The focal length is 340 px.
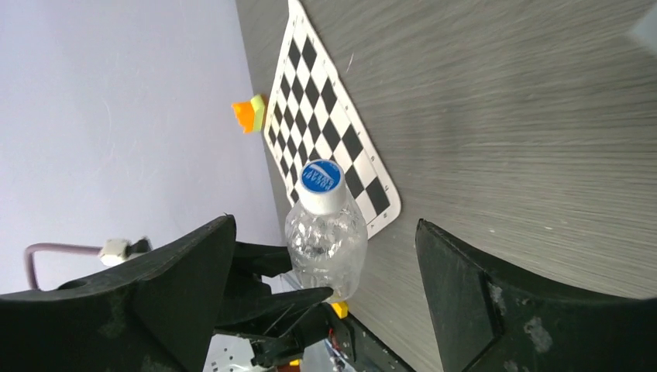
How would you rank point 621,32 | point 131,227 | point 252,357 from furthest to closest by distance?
point 131,227
point 252,357
point 621,32

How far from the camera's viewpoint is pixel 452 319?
103 millimetres

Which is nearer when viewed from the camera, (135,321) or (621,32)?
(135,321)

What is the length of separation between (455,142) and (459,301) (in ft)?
0.646

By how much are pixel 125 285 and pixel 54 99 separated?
0.792 m

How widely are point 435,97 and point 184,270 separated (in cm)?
24.3

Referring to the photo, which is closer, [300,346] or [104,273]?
[104,273]

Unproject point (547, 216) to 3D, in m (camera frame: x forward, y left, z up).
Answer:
(0.217, -0.142, -0.019)

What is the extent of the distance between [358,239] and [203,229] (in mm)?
179

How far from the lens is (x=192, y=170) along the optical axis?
78.6 centimetres

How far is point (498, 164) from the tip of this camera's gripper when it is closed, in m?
0.157

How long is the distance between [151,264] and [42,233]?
79.6 centimetres

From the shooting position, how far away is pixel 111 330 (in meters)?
0.066

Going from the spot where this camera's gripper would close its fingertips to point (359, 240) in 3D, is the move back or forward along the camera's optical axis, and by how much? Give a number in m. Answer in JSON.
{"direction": "forward", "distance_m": 0.139}

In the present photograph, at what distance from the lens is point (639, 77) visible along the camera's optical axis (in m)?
0.160

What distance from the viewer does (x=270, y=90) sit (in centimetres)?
63.8

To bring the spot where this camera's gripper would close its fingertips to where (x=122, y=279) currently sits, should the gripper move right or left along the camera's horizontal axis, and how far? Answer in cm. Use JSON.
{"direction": "left", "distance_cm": 4.6}

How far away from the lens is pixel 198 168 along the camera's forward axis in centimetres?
79.1

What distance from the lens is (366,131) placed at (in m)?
0.380

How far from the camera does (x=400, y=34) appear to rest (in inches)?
11.66

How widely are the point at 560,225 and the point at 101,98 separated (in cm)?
81.4

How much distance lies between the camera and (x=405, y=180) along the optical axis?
0.339m

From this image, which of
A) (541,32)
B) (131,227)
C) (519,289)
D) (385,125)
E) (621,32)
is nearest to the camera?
(519,289)

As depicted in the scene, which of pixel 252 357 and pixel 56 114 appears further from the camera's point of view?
pixel 56 114

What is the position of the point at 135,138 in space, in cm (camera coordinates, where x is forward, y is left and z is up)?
(72.7, 42.7, 10.6)

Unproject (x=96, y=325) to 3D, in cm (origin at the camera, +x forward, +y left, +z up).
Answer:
(6.2, 4.4, -2.6)

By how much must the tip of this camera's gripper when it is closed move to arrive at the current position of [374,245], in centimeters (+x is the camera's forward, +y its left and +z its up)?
(27.5, -5.9, -5.7)
